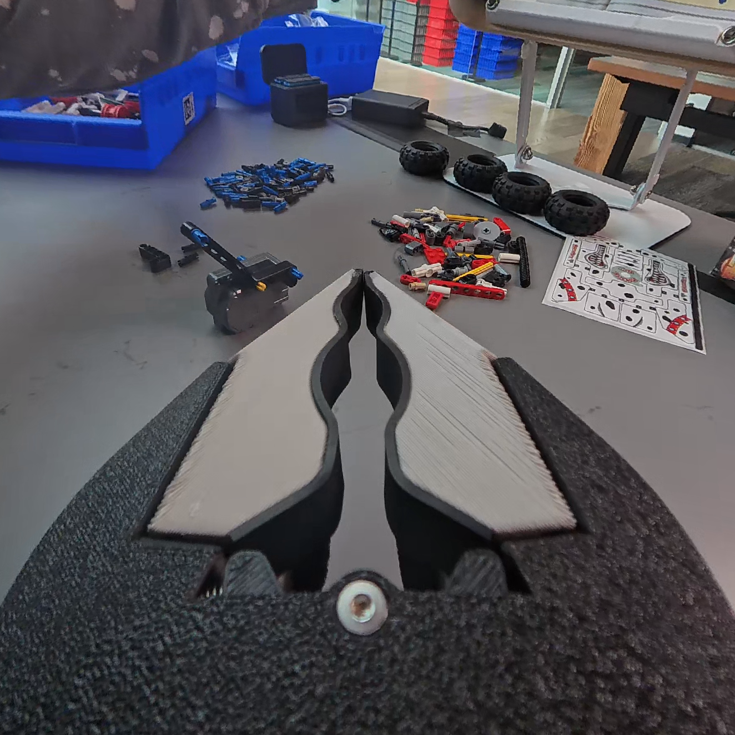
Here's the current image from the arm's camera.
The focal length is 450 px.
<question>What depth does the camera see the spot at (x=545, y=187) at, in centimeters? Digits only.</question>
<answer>41.2</answer>
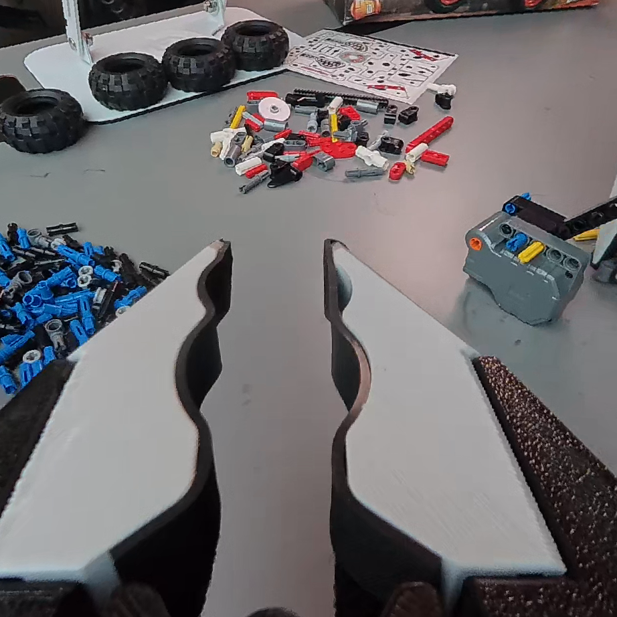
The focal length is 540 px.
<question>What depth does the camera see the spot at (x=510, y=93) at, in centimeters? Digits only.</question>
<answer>42.6</answer>
